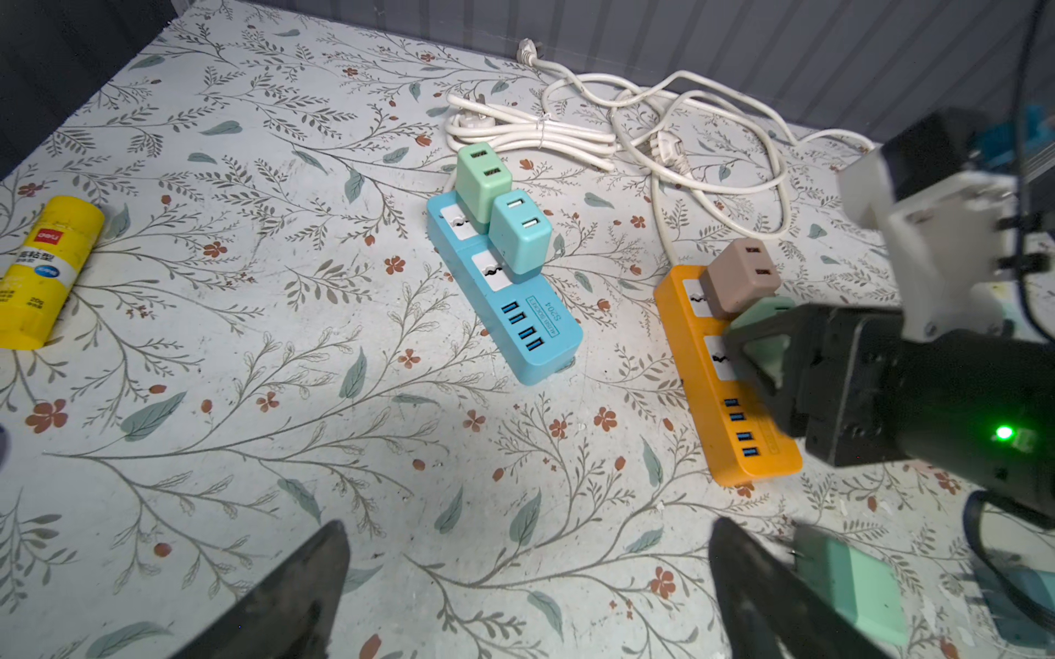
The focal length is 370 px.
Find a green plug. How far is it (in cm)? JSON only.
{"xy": [481, 179], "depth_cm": 25.0}
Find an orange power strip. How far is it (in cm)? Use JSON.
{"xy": [749, 451], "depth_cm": 24.2}
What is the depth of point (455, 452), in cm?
23.8
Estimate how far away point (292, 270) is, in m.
0.28
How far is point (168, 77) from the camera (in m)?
0.35
